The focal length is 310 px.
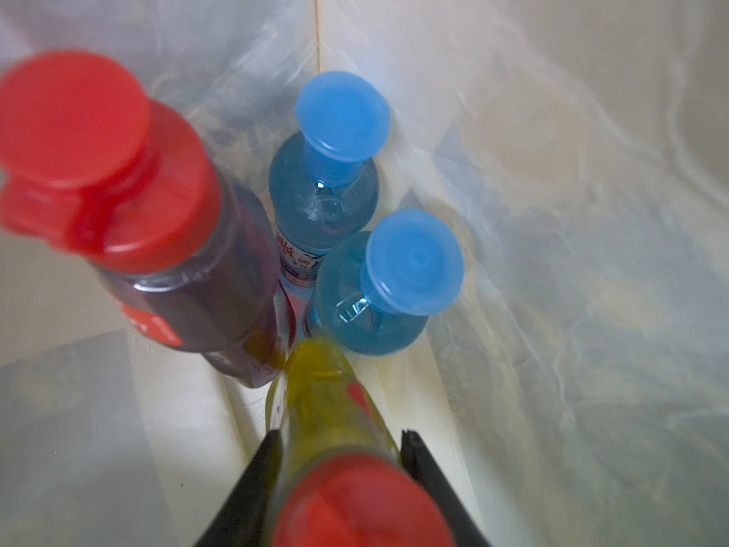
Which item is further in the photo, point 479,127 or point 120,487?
point 120,487

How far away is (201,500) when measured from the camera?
187mm

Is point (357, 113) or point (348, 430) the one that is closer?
point (348, 430)

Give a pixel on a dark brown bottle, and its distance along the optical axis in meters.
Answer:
(196,284), 0.063 meters

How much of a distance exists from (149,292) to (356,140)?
7.0cm

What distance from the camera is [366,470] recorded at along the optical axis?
0.061m

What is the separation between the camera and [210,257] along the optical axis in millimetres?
62

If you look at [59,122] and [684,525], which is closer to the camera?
[59,122]

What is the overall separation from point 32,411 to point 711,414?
0.319 m

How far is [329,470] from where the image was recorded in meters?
0.061

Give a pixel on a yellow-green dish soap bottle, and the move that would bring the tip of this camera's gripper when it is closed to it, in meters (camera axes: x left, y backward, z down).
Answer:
[324, 393], offset (0.008, 0.004, -0.017)

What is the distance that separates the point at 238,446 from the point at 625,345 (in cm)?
22.2

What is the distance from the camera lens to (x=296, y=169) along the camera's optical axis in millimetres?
113

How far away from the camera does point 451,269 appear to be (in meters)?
0.093

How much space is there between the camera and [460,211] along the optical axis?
10.7 cm

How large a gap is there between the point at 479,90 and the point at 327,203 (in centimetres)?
6.3

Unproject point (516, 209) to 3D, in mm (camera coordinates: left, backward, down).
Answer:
(-41, -85, -16)

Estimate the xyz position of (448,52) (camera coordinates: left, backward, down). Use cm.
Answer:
(-1.9, -7.0, -4.7)

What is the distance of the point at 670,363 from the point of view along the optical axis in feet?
0.247
